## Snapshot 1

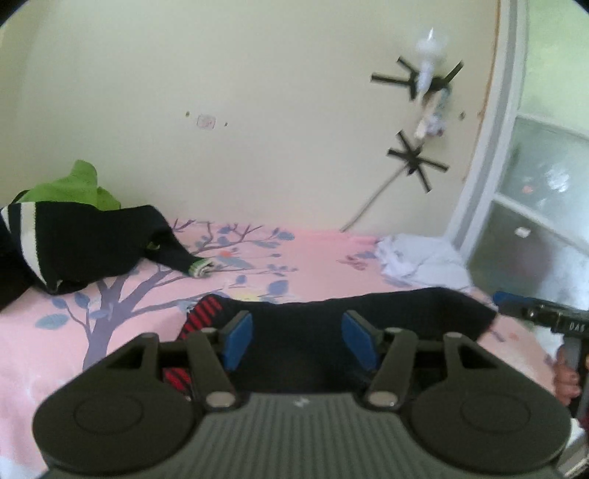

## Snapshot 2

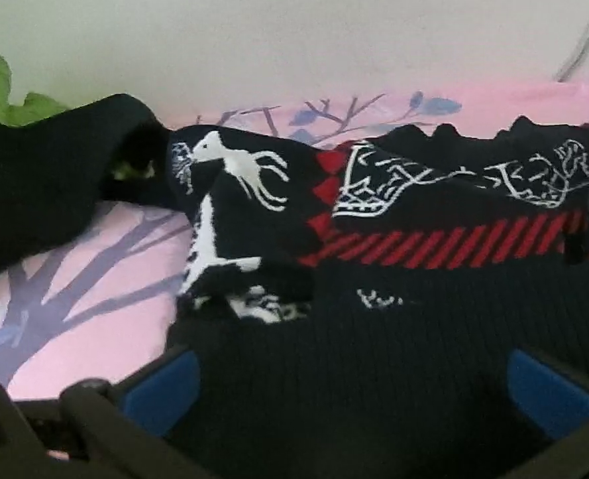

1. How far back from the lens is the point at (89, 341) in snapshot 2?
21.0 cm
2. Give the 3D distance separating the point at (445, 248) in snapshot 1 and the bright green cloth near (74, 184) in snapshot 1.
73.7 cm
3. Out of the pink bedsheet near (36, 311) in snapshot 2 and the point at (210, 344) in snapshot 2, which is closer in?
the point at (210, 344) in snapshot 2
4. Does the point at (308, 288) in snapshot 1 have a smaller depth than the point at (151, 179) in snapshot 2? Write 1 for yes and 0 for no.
0
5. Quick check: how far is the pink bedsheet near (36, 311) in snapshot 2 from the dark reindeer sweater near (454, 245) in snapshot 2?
20.7 cm
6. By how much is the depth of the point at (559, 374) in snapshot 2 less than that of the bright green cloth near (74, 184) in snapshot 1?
19.0 cm
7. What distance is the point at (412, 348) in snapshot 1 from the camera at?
8.4 cm
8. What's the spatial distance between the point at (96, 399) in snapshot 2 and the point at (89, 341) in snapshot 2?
13.4 cm
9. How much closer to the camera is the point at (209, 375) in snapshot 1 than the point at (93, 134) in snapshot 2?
24.8 cm
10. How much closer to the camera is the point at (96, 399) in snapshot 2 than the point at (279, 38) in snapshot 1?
31.5 cm
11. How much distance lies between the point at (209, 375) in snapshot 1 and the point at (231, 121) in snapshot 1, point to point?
48.8 cm
